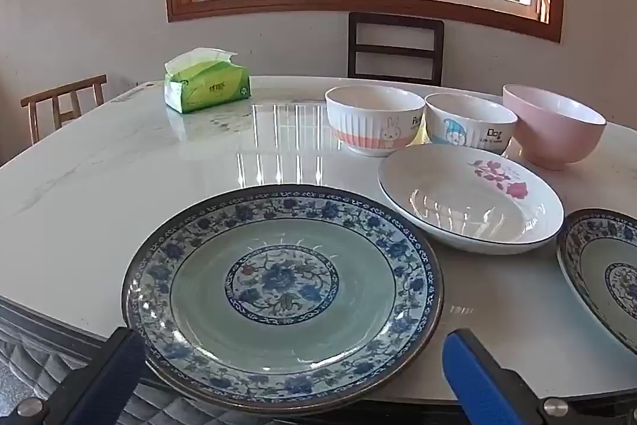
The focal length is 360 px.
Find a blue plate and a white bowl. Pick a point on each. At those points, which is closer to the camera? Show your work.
Blue plate: pixel (274, 299), depth: about 22.1 cm
White bowl: pixel (375, 121), depth: about 35.0 cm
Compare the depths: 22.1 < 35.0
Closer: blue plate
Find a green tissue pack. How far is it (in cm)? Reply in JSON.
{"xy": [201, 78], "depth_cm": 55.8}
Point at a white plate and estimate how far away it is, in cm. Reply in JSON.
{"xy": [477, 200], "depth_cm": 31.5}
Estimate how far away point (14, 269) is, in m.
0.250
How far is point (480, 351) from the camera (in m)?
0.088
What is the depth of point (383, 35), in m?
1.138
